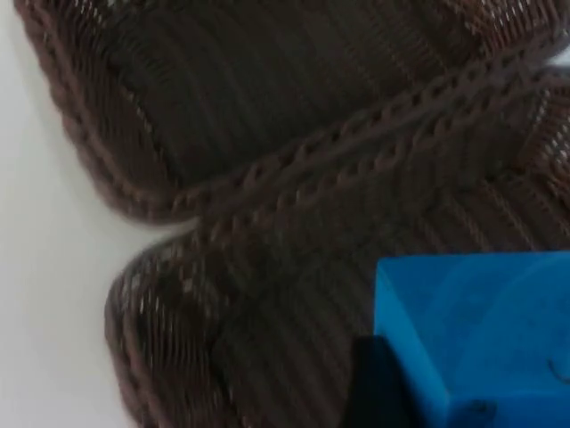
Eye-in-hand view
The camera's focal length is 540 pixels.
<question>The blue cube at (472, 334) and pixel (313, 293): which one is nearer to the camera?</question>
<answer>The blue cube at (472, 334).</answer>
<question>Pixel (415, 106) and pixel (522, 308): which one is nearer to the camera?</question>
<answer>Pixel (522, 308).</answer>
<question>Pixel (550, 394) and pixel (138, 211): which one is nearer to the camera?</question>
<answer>Pixel (550, 394).</answer>
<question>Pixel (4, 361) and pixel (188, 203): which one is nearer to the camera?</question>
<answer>Pixel (188, 203).</answer>
